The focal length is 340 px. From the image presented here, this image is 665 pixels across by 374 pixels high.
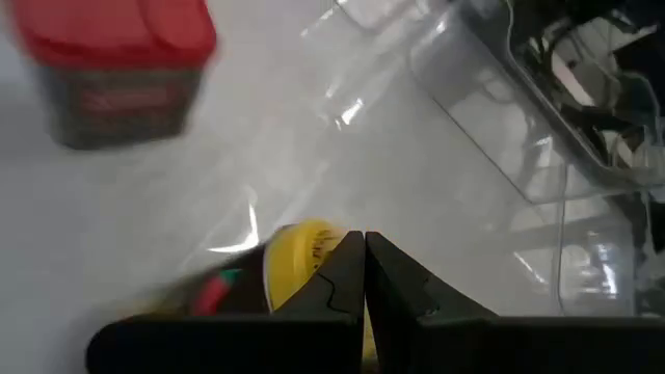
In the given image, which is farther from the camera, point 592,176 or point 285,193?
point 592,176

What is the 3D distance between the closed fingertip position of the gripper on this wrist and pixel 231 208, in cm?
10.7

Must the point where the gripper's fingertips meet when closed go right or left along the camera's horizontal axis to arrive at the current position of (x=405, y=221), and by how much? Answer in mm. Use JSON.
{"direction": "right", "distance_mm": 43}

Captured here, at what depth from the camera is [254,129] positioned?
0.690 ft

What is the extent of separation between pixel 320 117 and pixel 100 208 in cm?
14.2

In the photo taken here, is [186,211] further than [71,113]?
Yes

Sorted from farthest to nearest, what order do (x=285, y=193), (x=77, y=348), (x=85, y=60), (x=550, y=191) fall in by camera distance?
(x=550, y=191) → (x=285, y=193) → (x=77, y=348) → (x=85, y=60)

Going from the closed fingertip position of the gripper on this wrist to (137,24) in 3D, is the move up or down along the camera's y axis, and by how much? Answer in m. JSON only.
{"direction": "up", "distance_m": 0.076}

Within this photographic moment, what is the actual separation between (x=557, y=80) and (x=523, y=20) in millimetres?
89

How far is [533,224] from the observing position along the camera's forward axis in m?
0.334

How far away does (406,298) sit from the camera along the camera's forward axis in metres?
0.064

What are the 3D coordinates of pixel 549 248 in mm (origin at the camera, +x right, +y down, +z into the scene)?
(217, 60, 338)

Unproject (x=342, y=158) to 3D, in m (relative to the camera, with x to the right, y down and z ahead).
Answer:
(0.005, -0.022, 0.238)

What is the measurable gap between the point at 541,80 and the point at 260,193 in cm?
39.3

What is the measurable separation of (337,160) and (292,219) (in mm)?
55

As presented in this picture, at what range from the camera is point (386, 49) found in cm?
28.9

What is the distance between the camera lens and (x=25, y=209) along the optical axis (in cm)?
14.7

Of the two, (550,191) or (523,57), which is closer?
(550,191)

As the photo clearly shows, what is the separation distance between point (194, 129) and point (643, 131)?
467 mm

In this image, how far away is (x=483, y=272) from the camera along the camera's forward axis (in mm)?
281

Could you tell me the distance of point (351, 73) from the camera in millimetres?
263

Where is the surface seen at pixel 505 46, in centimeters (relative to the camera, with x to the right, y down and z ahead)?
(20.1, -16.9, 39.2)

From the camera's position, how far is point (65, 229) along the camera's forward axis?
15.2 cm

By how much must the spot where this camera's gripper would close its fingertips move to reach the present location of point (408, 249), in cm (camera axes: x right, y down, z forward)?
(4.5, 2.5, 13.8)

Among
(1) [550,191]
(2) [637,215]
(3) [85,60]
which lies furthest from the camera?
(2) [637,215]

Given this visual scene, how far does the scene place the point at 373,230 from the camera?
23.7 cm

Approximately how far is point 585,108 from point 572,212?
0.152 meters
